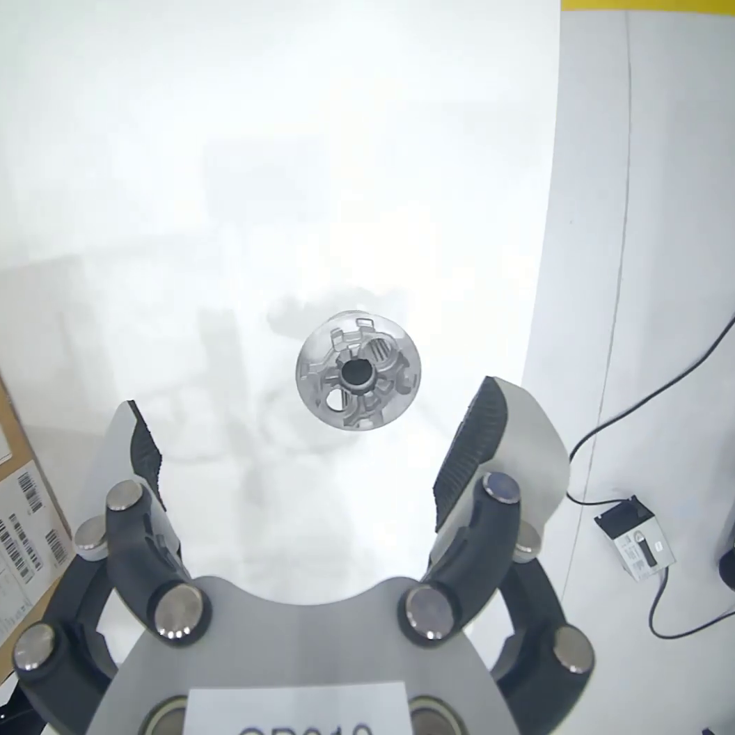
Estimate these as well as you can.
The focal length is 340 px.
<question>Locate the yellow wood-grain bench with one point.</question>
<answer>I can't tell, because I don't see any yellow wood-grain bench.</answer>
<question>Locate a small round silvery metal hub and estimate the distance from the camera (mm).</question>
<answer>x=358, y=379, 150 mm</answer>
